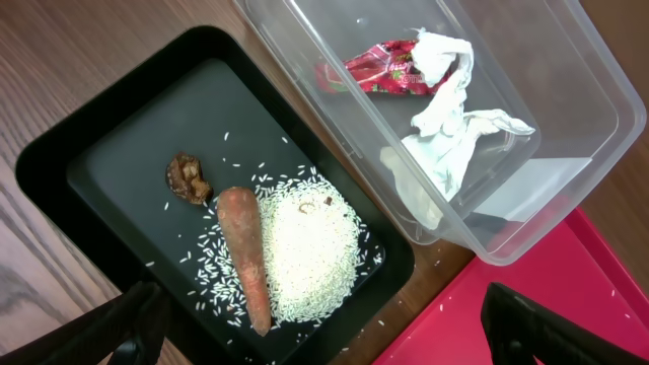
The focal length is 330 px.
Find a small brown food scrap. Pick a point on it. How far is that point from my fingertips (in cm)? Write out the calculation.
Where the fingertips would meet: pixel (321, 300), depth: about 9.5 cm
Small brown food scrap: pixel (188, 186), depth: about 26.1 cm
Forward = object depth - fingertip depth = 26.1 - 9.5 = 16.6 cm
Right of the fingertips: about -10.8 cm
Down from the fingertips: about -3.2 cm
Straight-line distance = sqrt(forward^2 + right^2 + down^2) = sqrt(16.6^2 + (-10.8)^2 + (-3.2)^2) = 20.1 cm
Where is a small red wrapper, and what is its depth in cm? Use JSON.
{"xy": [381, 69], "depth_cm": 30.7}
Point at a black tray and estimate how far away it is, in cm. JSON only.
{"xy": [197, 94], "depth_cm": 28.7}
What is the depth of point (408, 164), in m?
0.216
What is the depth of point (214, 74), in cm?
29.0
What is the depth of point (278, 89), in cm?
29.9
